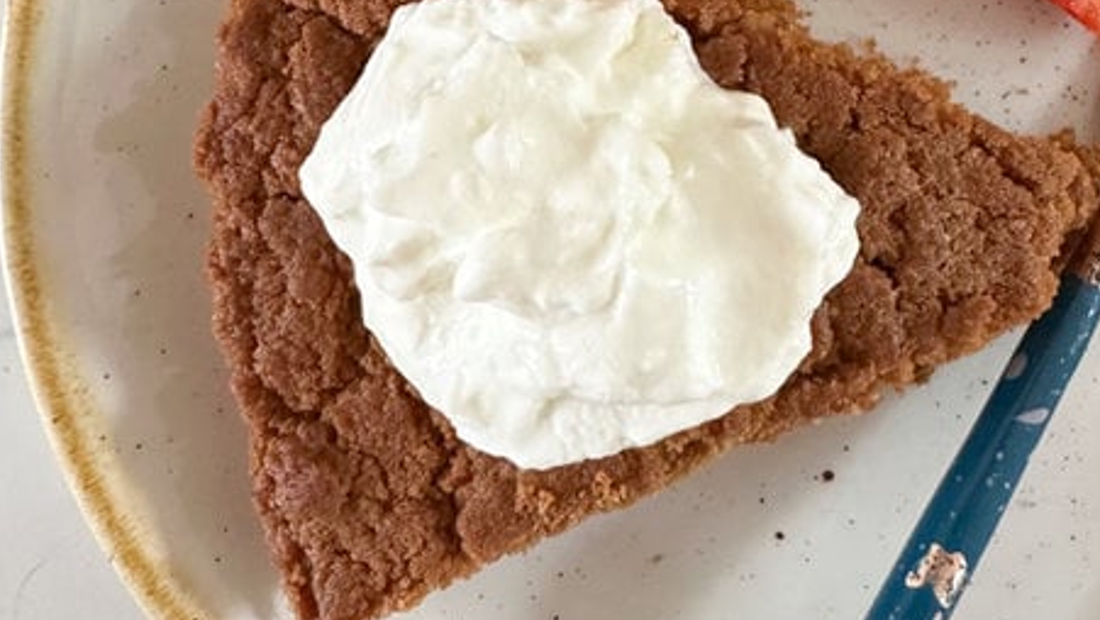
Determine the physical width of the whipped cream dollop. Measure in inches.
=> 2.2
Report the depth value at the round ceramic plate seen at x=781, y=555. Measure in inches.
=> 13.8
How far into the scene is the fork, counting from the camera in inches?
=> 13.6
Length of the straight line joining the round ceramic plate seen at x=781, y=555 and the triangular cake slice seen at x=301, y=291 in inches?
=> 2.5
